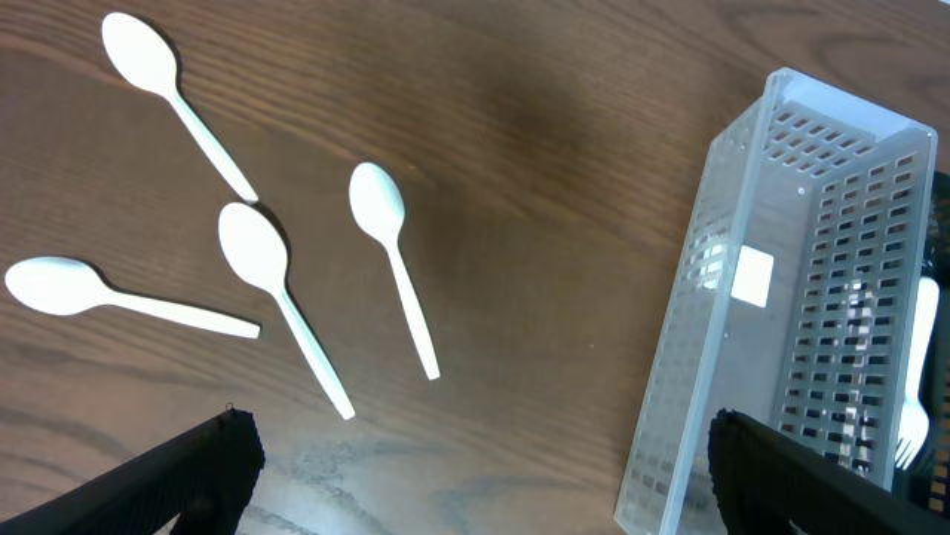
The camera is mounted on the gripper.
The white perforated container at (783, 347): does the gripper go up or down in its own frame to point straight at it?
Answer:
Down.
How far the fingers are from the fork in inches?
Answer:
17.6 inches.
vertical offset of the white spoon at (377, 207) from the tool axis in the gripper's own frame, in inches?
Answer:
Down 1.8 inches.
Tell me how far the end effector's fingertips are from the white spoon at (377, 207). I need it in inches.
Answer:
11.2 inches.
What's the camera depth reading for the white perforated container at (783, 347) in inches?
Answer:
15.1 inches.
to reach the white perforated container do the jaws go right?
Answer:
Yes.
